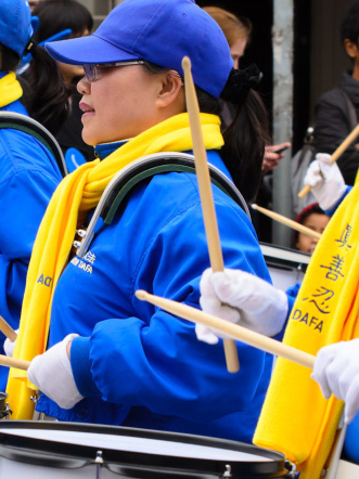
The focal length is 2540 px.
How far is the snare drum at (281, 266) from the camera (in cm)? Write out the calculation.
Opposite edges: (263, 255), (310, 255)
Physical size ≈ 16.1 cm
Size in the image = 310 − 263 = 47 px
Depth = focal length × physical size / size in the image = 2540 × 16.1 / 47 = 870.1 cm
